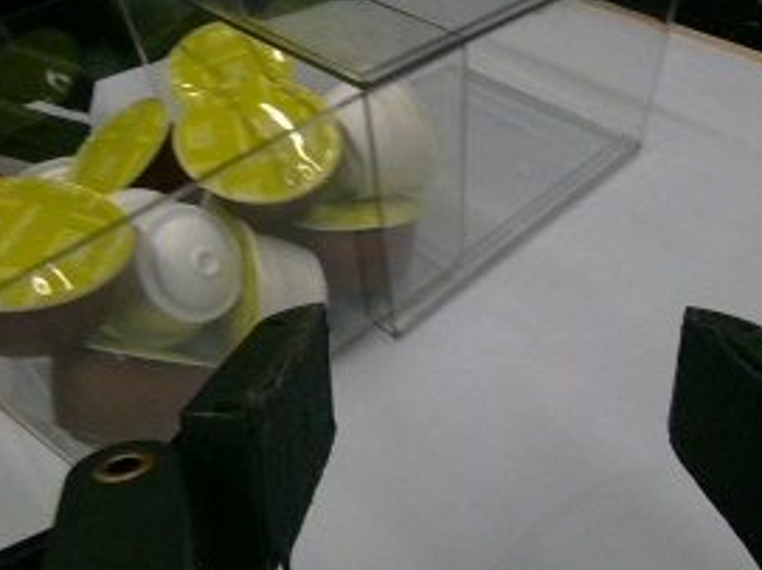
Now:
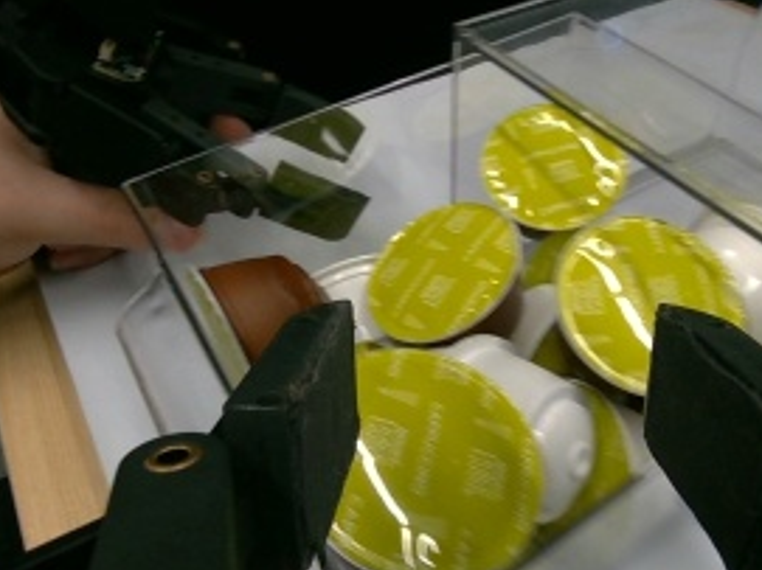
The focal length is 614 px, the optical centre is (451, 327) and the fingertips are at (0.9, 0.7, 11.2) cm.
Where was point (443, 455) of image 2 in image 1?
[30, 232]
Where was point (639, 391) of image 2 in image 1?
[249, 201]
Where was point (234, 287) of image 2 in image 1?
out of view
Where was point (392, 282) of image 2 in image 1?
[78, 172]
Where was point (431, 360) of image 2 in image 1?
[45, 184]
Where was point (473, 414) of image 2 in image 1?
[72, 211]
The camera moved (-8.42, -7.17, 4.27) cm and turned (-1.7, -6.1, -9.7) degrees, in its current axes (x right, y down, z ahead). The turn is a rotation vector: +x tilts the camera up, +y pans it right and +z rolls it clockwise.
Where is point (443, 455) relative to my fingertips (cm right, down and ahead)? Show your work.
Same point in image 1: (30, 232)
Lens distortion: small
With the camera's turn undone = (30, 232) rotated by (1.7, 6.1, 9.7) degrees = (139, 159)
Shift in x = 139 - 443 = -304 px
Pixels from centre = 139 - 451 = -312 px
Depth = (focal length * move right - pixels from centre * move ahead) / shift = (614 * (-8.42) - (-312) * 4.27) / (-304) = (-5169.88 - (-1332.24)) / (-304) = -3837.64 / (-304) = 12.6 cm
Right of the camera = (x - centre x) * depth / focal length = (443 - 451) * 12.6 / 614 = -0.2 cm
Down from the camera = (y - centre y) * depth / focal length = (455 - 327) * 12.6 / 614 = 2.6 cm
From the fingertips = (right, down, depth) - fingertips = (-0.2, 2.6, 12.6) - (0.9, 0.7, 11.2) = (-1.1, 1.9, 1.4) cm
Is that point where the fingertips would close? no
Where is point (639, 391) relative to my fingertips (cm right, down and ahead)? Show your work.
Same point in image 1: (249, 201)
Lens distortion: small
With the camera's turn undone = (249, 201) rotated by (1.7, 6.1, 9.7) degrees = (343, 159)
Shift in x = 343 - 639 = -296 px
Pixels from centre = 343 - 451 = -108 px
Depth = (focal length * move right - pixels from centre * move ahead) / shift = (614 * (-8.42) - (-108) * 4.27) / (-296) = (-5169.88 - (-461.16)) / (-296) = -4708.72 / (-296) = 15.9 cm
Right of the camera = (x - centre x) * depth / focal length = (639 - 451) * 15.9 / 614 = 4.9 cm
Down from the camera = (y - centre y) * depth / focal length = (391 - 327) * 15.9 / 614 = 1.7 cm
From the fingertips = (right, down, depth) - fingertips = (4.9, 1.7, 15.9) - (0.9, 0.7, 11.2) = (4.0, 1.0, 4.7) cm
Is that point where the fingertips would close? no
